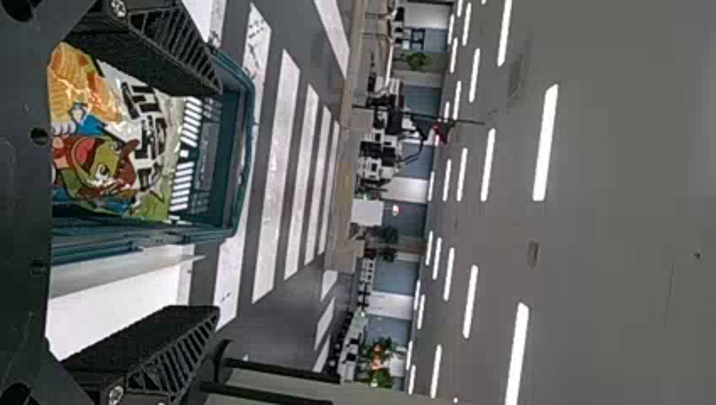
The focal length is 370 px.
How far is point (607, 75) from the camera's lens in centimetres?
300.3

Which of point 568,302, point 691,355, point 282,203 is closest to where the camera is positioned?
point 691,355

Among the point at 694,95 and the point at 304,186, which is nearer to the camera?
the point at 694,95

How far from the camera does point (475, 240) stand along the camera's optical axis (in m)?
6.69

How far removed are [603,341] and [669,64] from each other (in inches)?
74.48

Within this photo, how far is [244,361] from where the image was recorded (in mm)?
2710

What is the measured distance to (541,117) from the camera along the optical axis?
4309 millimetres

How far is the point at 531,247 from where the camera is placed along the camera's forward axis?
158.81 inches

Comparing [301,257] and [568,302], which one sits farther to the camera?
[301,257]

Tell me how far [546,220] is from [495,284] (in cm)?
166.9

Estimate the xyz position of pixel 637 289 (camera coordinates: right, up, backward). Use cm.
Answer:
(176.3, -56.1, -228.9)

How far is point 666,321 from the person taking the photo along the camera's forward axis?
2.03 m

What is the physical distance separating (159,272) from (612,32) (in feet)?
12.37

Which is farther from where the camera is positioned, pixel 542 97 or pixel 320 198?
pixel 320 198

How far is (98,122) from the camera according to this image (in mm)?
295

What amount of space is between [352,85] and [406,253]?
9.93 metres

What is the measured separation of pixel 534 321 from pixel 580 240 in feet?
3.69

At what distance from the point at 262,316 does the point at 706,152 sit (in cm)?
347.4

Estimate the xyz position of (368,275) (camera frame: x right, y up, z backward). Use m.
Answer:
(0.449, -3.134, -15.276)

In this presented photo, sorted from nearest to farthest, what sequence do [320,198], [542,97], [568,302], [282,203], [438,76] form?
[568,302]
[282,203]
[542,97]
[320,198]
[438,76]

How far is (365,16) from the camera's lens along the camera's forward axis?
21.694ft

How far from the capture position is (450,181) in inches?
406.23

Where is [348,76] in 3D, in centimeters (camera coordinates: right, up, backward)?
(-16.7, 219.0, -644.9)
